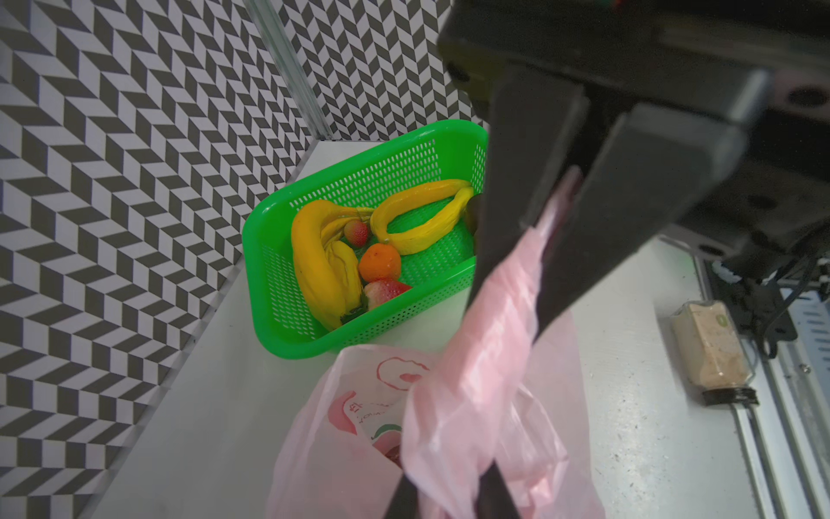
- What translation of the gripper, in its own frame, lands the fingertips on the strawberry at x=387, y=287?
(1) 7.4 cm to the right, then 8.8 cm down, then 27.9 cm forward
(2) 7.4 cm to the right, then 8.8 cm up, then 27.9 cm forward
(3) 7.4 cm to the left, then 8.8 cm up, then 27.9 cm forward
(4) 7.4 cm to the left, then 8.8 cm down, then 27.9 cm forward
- 4
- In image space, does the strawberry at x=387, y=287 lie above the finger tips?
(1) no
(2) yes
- 2
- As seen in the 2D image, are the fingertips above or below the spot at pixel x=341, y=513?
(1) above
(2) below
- 1
